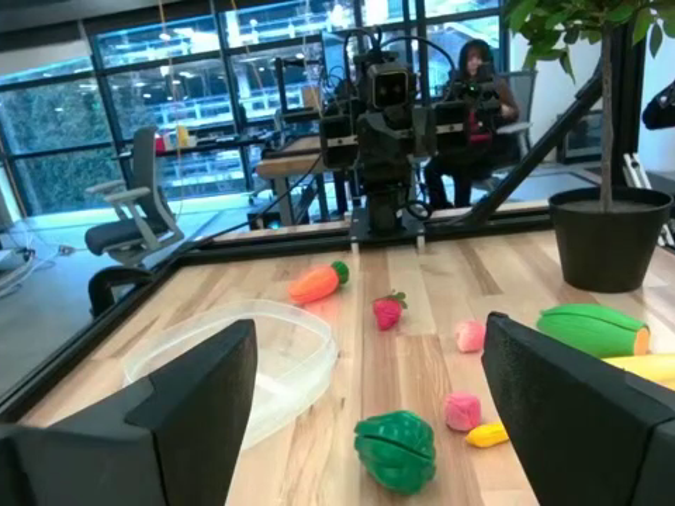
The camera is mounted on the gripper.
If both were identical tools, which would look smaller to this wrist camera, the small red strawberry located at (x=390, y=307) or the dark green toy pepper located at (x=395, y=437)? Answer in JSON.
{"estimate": "the small red strawberry"}
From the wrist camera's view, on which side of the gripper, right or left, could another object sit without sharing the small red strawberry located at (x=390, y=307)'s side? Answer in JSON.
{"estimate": "left"}
